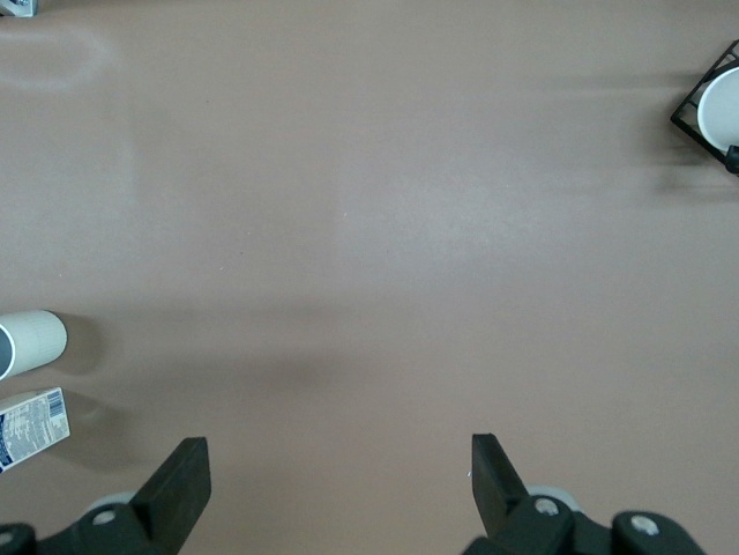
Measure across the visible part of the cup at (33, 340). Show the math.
Real size ≈ 7.6 cm
Opposite edges: (33, 311), (33, 368)
Apparent size = 368 - 311 = 57 px
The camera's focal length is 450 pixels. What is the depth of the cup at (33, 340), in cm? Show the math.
Depth = focal length * real size / apparent size = 450 * 7.6 / 57 = 60.0 cm
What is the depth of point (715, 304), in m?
0.60
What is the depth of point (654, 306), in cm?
59.9
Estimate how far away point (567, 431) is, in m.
0.61
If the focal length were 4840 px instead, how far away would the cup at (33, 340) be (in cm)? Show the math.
Depth = focal length * real size / apparent size = 4840 * 7.6 / 57 = 645.3 cm
